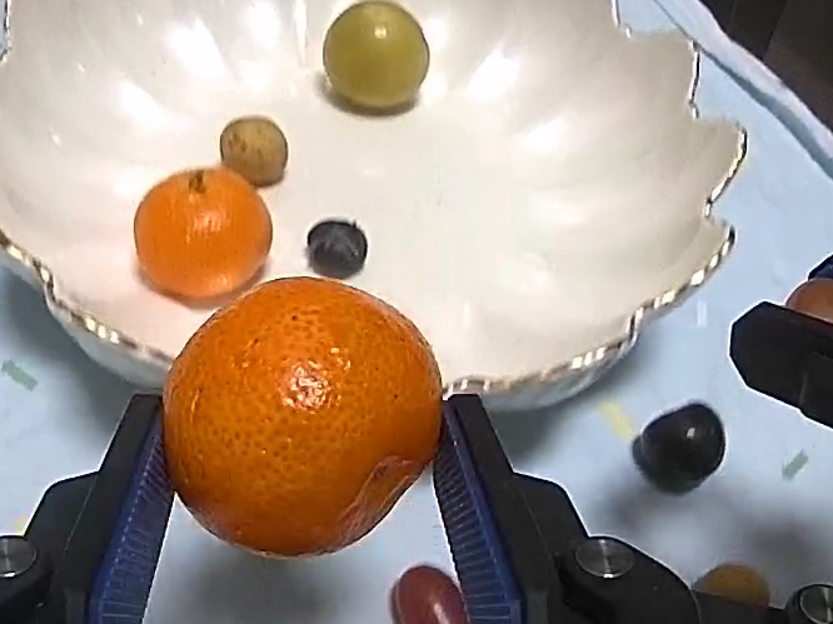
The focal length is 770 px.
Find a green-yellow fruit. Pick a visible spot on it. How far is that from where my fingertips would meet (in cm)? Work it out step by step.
Where the fingertips would meet: at (301, 417), depth ≈ 13.1 cm
Green-yellow fruit: at (377, 56), depth ≈ 31.8 cm
Forward = object depth - fingertip depth = 31.8 - 13.1 = 18.7 cm
Right of the fingertips ≈ 3.2 cm
Down from the fingertips ≈ -10.2 cm
Total distance = sqrt(forward^2 + right^2 + down^2) = sqrt(18.7^2 + 3.2^2 + (-10.2)^2) = 21.5 cm
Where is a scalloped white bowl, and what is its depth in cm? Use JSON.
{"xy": [564, 169], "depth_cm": 30.9}
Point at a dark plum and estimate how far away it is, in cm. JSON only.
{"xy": [679, 447], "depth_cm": 20.8}
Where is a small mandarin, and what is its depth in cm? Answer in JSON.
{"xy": [204, 234], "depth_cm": 24.2}
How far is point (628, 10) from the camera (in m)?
0.423
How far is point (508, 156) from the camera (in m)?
0.323
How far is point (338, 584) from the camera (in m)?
0.195
